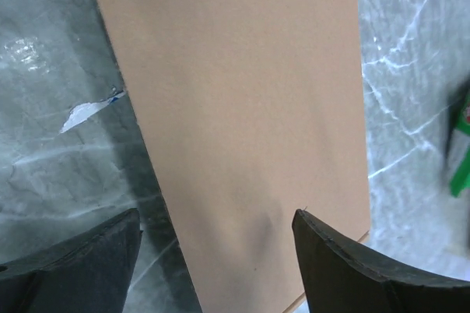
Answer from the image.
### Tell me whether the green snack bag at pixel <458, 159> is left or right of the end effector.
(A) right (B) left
(A) right

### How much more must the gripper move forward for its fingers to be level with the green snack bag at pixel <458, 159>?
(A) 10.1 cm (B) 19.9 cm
(B) 19.9 cm

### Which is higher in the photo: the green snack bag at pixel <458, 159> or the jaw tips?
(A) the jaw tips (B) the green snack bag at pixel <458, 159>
(B) the green snack bag at pixel <458, 159>

